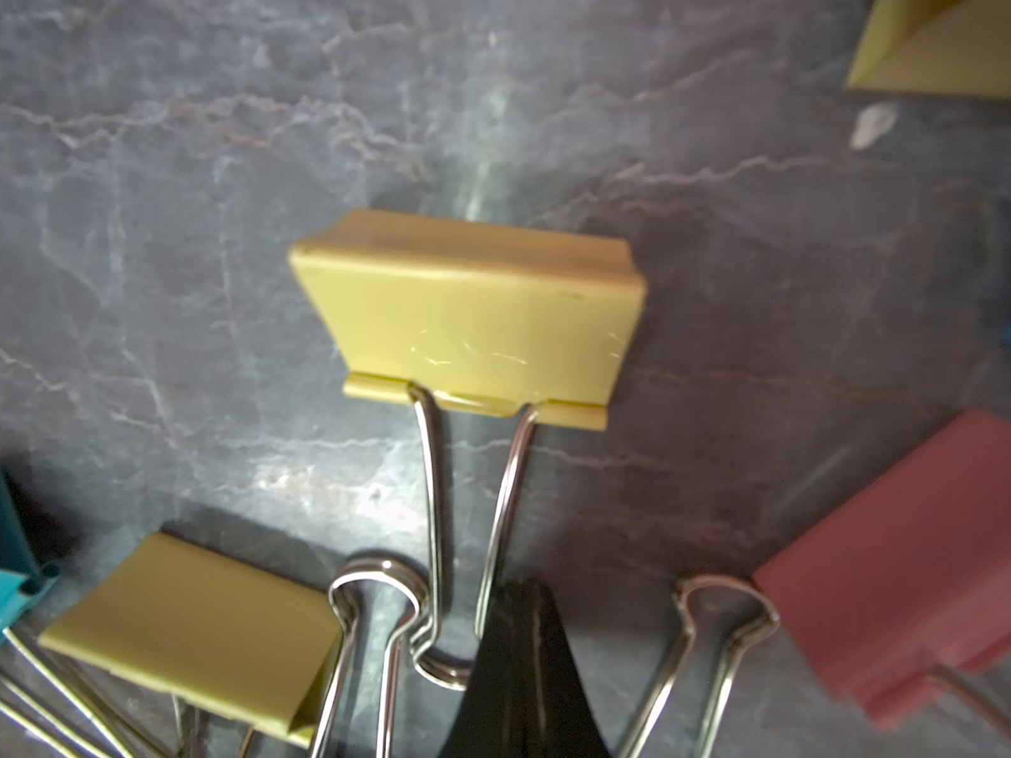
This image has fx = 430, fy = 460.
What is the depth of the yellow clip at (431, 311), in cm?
6.6
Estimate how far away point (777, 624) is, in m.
0.089
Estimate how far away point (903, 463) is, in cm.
8.1
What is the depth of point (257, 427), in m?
0.094
